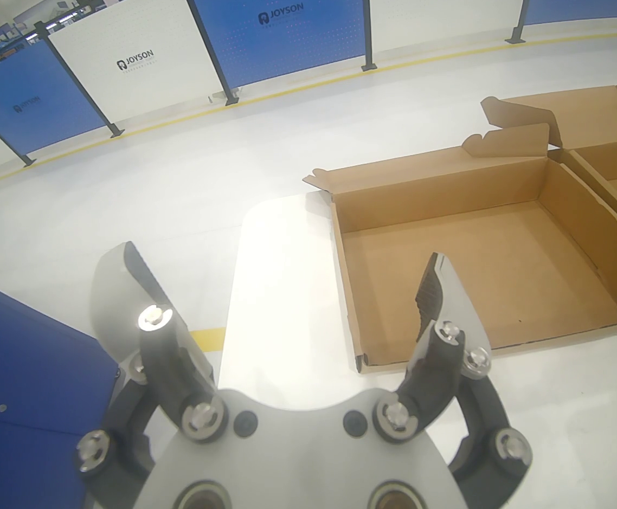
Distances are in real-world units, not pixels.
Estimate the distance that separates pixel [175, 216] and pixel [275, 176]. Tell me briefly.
Pixel [175, 216] and pixel [275, 176] are 0.73 meters apart.
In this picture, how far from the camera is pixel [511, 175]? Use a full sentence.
The distance from the camera to pixel [511, 175] comes out to 0.36 meters.
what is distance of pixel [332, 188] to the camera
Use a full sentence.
Seen from the camera, pixel [332, 188] lies at a depth of 0.38 meters.
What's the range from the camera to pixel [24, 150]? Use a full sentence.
In this image, the depth of pixel [24, 150] is roughly 2.99 meters.
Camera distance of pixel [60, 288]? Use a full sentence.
The distance from the camera to pixel [60, 288] comes out to 1.51 meters.
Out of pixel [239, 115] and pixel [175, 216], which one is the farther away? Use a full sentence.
Between pixel [175, 216] and pixel [239, 115], the one that lies farther from the camera is pixel [239, 115].
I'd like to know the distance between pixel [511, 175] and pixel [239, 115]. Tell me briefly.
Pixel [511, 175] and pixel [239, 115] sit about 2.69 meters from each other.
